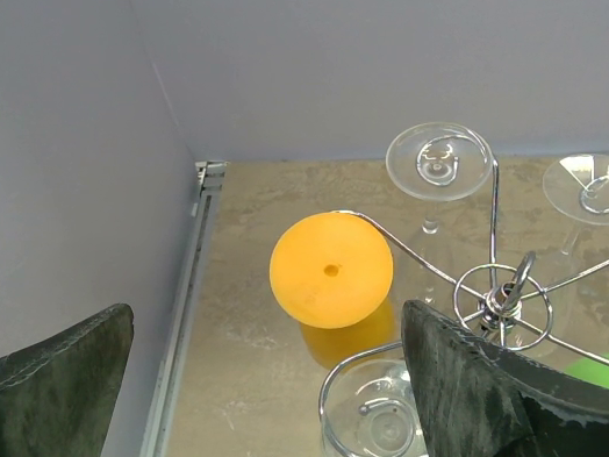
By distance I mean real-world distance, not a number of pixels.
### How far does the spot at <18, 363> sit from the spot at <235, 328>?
approx. 54.7 cm

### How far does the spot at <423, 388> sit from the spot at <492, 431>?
approx. 4.2 cm

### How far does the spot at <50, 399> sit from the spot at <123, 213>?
approx. 50.3 cm

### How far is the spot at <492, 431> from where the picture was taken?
approx. 8.4 cm

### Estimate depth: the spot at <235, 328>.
approx. 62.5 cm

